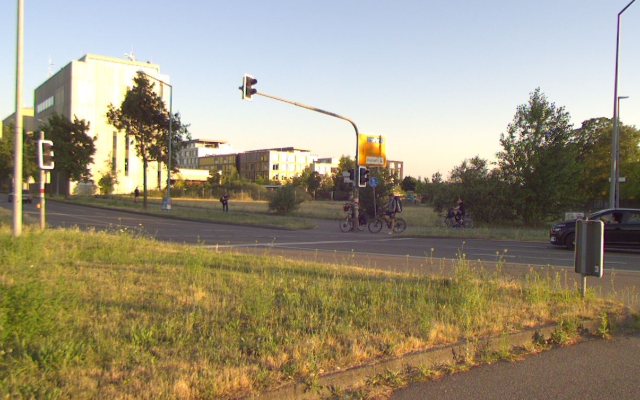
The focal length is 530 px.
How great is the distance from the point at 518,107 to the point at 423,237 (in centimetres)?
1352

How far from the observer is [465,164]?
30.6 m

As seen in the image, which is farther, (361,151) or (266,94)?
(361,151)

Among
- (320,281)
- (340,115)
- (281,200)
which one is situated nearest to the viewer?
(320,281)

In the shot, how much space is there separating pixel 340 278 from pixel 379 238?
13440 millimetres

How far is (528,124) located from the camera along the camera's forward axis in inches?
1210

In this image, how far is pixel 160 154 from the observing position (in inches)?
1650

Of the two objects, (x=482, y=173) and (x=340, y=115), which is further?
(x=482, y=173)

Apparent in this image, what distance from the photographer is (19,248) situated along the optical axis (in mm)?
9576

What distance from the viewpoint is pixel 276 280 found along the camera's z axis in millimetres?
7752

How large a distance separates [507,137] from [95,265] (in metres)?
25.9

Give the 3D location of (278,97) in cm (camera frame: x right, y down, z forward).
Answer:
(-173, -417, 2217)

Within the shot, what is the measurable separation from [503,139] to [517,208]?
4098 millimetres

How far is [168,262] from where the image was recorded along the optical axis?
9350mm

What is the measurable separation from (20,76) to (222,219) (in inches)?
723

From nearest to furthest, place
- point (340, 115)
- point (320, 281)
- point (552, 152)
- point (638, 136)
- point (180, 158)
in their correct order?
point (320, 281) < point (340, 115) < point (552, 152) < point (180, 158) < point (638, 136)

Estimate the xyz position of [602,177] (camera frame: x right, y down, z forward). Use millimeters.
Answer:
(41453, -3121, 76668)

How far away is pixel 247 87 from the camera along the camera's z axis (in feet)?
67.9

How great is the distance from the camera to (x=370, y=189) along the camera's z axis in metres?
33.0

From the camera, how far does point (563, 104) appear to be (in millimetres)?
29649

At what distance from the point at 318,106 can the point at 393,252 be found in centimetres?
1076

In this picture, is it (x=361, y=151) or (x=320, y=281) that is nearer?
(x=320, y=281)

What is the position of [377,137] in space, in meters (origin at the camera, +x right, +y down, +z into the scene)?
(2.81, -2.97, 25.84)
